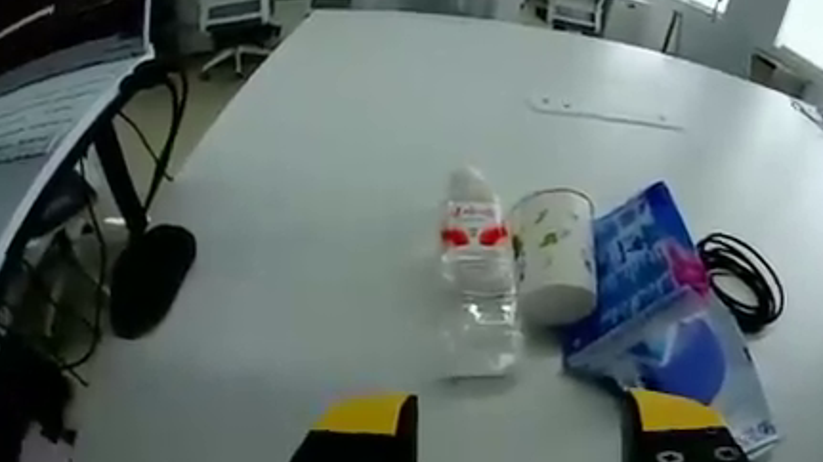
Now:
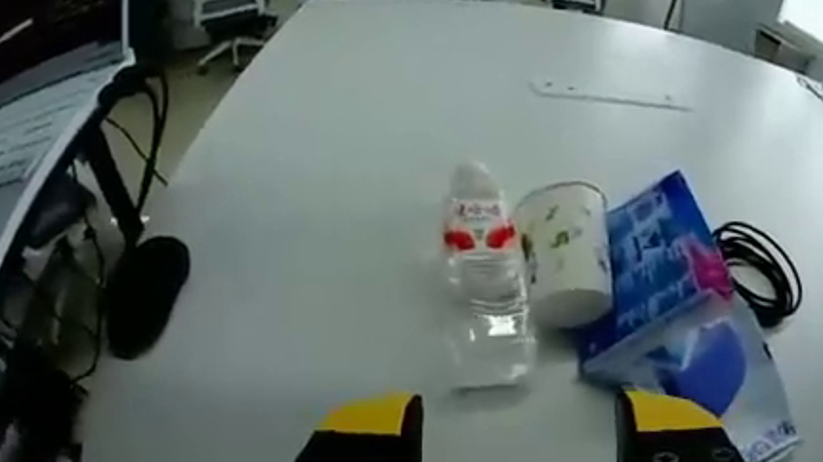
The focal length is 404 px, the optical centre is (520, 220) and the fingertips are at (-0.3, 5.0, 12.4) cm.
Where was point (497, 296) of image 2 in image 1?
[488, 290]
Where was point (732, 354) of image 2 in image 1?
[712, 353]
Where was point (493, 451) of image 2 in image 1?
[482, 436]
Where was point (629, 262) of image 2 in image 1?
[613, 264]
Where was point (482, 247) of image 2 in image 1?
[475, 244]
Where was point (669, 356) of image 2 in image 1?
[649, 351]
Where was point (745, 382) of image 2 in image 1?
[725, 382]
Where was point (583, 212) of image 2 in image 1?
[571, 217]
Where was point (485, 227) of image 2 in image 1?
[479, 226]
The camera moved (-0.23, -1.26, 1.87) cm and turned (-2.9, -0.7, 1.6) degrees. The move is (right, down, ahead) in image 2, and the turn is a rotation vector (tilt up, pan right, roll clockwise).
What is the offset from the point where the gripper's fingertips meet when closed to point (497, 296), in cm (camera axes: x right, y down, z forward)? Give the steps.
Match in image 1: (488, 290)
Lens distortion: small
With the camera's turn undone = (488, 290) rotated by (2.9, 0.7, -1.6) degrees = (495, 270)
Shift in y = 270 - 296 = -26 px
Pixels from centre = 270 - 220 = 50 px
Depth = (focal length * move down - pixels from centre * move ahead) / shift = (404 * (-1.26) - 50 * 1.87) / (-26) = (-509.04 - 93.5) / (-26) = -602.54 / (-26) = 23.2 cm
Right of the camera = (x - centre x) * depth / focal length = (497 - 520) * 23.2 / 404 = -1.3 cm
Down from the camera = (y - centre y) * depth / focal length = (296 - 220) * 23.2 / 404 = 4.4 cm
Offset = (right, down, depth) - fingertips = (-1.3, 4.4, 23.2) - (-0.3, 5.0, 12.4) = (-1.0, -0.6, 10.8) cm
Is that point where the fingertips would close? no
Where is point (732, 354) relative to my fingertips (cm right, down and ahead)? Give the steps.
Match in image 1: (712, 353)
Lens distortion: noticeable, but triangulation still works here
With the camera's turn undone = (712, 353) rotated by (2.9, 0.7, -1.6) degrees = (719, 326)
Shift in y = 326 - 354 = -28 px
Pixels from centre = 326 - 220 = 106 px
Depth = (focal length * move down - pixels from centre * move ahead) / shift = (404 * (-1.26) - 106 * 1.87) / (-28) = (-509.04 - 198.22) / (-28) = -707.26 / (-28) = 25.3 cm
Right of the camera: about 15.5 cm
Down from the camera: about 9.7 cm
Offset = (right, down, depth) - fingertips = (15.5, 9.7, 25.3) - (-0.3, 5.0, 12.4) = (15.8, 4.7, 12.9) cm
Is that point where the fingertips would close? no
